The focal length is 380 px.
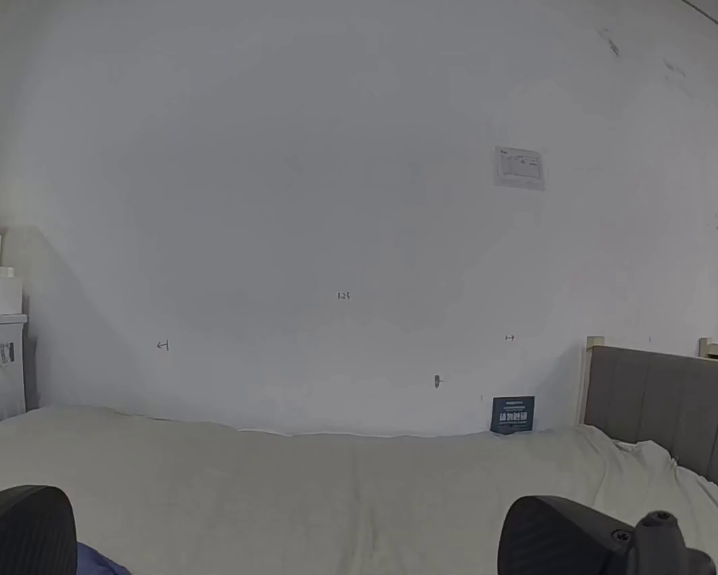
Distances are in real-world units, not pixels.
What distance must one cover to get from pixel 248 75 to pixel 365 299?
98.0 centimetres

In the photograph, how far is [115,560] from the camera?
38.3 cm

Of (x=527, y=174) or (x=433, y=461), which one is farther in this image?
(x=527, y=174)

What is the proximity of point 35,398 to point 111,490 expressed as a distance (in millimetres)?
1024

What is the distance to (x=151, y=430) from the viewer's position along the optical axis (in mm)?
974

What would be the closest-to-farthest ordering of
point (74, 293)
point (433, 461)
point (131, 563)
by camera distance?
point (131, 563)
point (433, 461)
point (74, 293)

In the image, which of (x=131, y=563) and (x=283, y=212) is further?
(x=283, y=212)

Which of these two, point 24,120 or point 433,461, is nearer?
point 433,461

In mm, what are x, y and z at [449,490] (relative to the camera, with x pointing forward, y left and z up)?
(763, -215, -442)

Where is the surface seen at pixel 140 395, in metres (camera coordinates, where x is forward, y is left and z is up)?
(1.201, 0.788, -0.392)

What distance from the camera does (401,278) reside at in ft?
4.290

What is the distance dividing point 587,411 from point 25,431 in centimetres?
182.3

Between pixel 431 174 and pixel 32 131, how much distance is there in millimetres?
1776

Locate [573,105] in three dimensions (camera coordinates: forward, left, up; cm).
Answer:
(142.8, -97.0, 80.0)

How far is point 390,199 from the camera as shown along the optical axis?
4.346 ft

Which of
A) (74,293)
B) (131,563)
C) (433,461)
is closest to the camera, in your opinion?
(131,563)

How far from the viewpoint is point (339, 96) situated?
4.401ft

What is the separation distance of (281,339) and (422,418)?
1.840 feet

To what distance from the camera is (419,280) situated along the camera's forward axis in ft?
4.306

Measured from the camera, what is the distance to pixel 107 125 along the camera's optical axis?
49.93 inches

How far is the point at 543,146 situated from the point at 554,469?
1.179 m

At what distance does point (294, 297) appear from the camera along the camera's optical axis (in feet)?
4.182

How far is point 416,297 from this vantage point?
1307 millimetres
